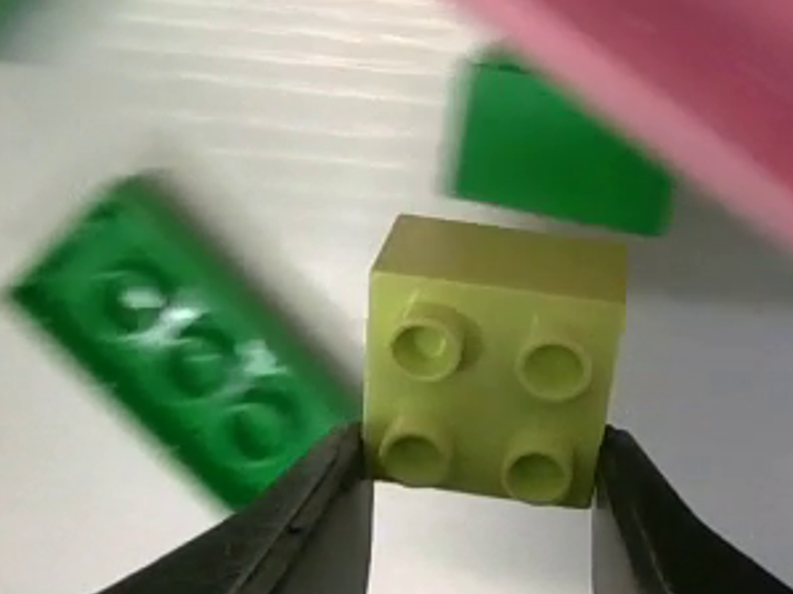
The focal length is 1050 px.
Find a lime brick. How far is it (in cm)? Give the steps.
Pixel: (494, 322)
Endpoints: (472, 492), (507, 229)
Span in the image = √((507 - 472)² + (492 - 229)²) = 265 px
Actual span ≈ 3.5 cm
Depth = focal length × actual span / span in the image = 1050 × 3.5 / 265 = 13.9 cm
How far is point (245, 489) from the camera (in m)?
0.193
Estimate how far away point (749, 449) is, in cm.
19.2
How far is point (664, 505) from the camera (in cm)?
11.1
